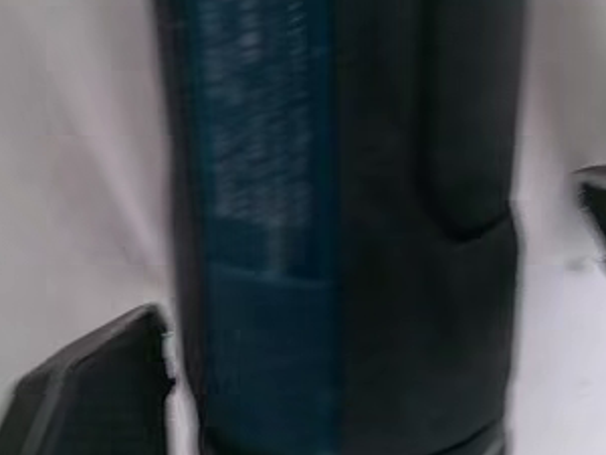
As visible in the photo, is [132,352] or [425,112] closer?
[425,112]

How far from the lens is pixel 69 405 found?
7.9 cm

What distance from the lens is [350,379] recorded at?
0.08 meters

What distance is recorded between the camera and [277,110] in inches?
2.82

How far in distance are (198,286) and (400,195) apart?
0.02 metres

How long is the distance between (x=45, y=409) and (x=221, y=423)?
2.1 cm

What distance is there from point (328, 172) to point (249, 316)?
0.060 ft

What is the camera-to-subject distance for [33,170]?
11.2 centimetres

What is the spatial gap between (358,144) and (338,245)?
0.01 meters

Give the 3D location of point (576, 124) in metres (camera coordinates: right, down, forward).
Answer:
(0.036, -0.013, 0.103)

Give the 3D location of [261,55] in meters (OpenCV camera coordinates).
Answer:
(-0.004, -0.015, 0.070)

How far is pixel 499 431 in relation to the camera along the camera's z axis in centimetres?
9.4

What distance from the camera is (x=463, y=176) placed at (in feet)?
0.26

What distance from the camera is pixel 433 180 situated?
76 mm

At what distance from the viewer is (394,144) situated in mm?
73

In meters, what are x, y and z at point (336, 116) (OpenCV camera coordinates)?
(0.003, -0.010, 0.071)

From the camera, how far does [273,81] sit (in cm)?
7.1
